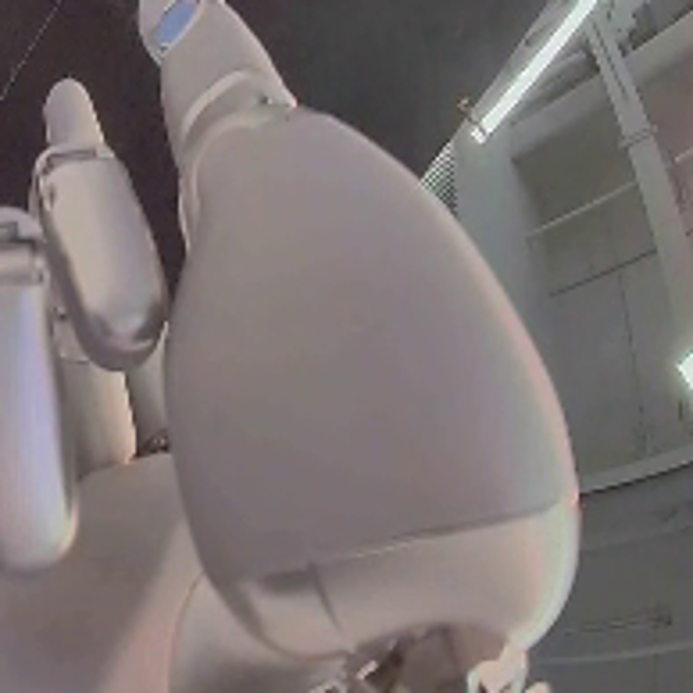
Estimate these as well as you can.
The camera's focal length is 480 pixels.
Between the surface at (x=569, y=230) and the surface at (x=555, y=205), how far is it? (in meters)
Approximately 0.16 m
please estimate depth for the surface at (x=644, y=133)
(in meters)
Approximately 2.23 m
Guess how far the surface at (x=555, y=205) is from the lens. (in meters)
Approximately 2.95 m
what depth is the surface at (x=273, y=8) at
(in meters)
Approximately 0.92 m
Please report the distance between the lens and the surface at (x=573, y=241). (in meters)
Approximately 2.95 m
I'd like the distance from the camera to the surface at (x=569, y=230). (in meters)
Approximately 2.96 m
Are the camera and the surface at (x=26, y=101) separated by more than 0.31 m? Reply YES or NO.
YES
